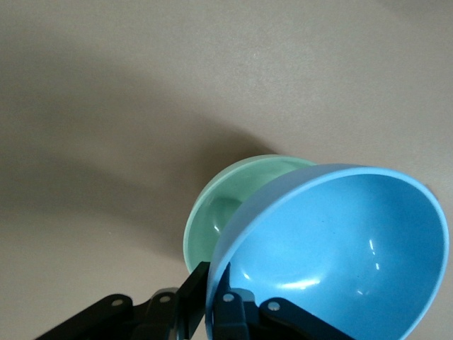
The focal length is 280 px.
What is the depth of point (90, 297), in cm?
26.2
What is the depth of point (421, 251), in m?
0.141
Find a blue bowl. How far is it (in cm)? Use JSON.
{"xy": [342, 240], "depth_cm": 16.3}
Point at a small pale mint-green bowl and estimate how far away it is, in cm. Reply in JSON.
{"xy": [238, 180], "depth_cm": 21.6}
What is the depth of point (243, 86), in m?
0.217
